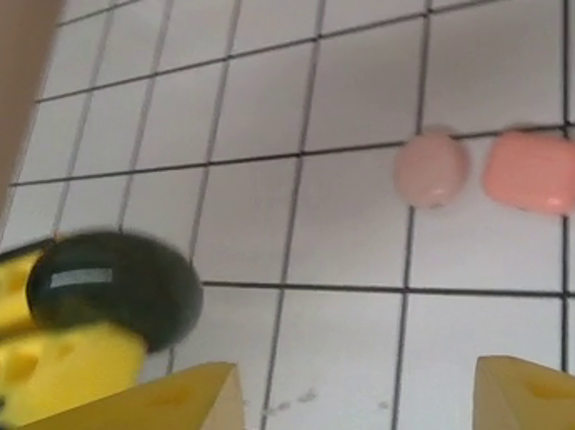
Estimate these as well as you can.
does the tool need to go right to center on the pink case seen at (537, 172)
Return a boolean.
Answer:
True
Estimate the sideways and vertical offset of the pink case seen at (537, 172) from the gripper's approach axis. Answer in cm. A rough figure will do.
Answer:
right by 11, down by 10
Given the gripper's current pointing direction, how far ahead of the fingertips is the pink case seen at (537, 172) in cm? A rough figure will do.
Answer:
26
